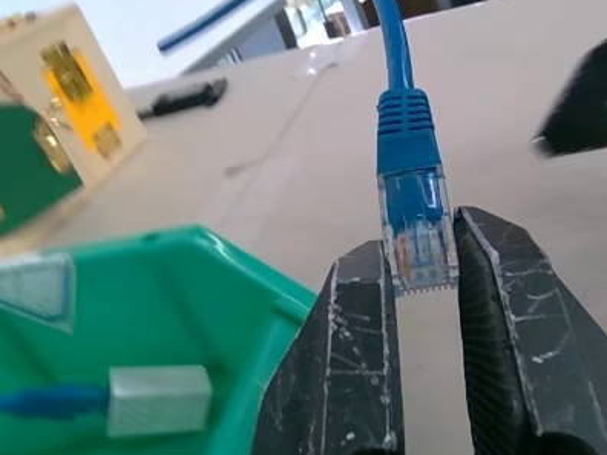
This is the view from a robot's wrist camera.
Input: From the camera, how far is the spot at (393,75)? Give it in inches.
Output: Roughly 5.0 in
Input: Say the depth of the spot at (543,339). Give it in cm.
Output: Roughly 6.3 cm
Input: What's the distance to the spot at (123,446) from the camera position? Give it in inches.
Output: Roughly 9.7 in
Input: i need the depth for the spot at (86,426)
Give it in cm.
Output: Roughly 25.9 cm
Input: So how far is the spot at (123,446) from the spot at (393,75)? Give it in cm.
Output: Roughly 19.0 cm
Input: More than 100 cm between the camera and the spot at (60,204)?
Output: No
